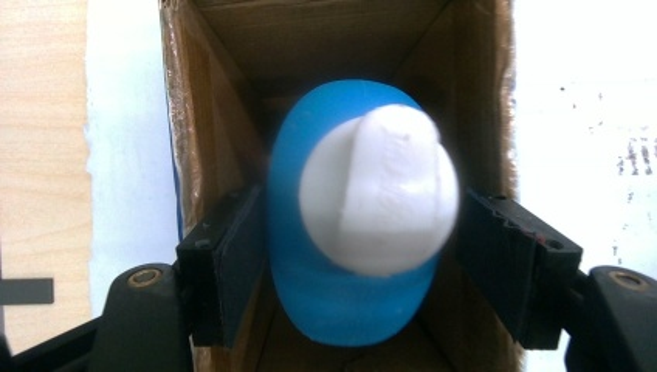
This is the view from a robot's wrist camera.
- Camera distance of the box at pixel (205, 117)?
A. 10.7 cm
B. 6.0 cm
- A
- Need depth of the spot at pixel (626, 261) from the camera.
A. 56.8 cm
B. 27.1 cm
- B
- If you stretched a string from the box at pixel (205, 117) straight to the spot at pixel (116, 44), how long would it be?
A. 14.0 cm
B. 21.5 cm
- B
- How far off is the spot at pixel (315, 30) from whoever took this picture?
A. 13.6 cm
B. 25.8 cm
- A
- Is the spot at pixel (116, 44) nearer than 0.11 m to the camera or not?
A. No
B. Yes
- A
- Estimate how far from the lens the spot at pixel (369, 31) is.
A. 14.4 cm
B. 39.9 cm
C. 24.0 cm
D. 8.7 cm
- A
